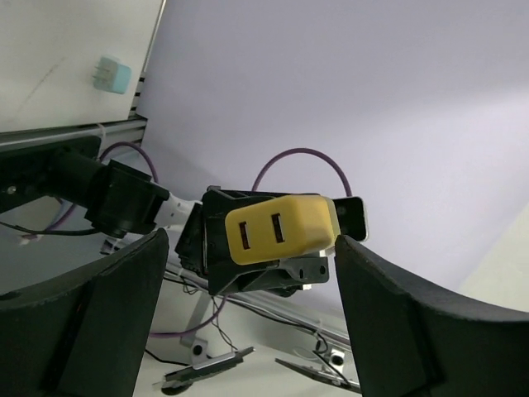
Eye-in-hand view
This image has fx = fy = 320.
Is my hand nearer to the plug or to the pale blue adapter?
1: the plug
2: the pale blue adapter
1
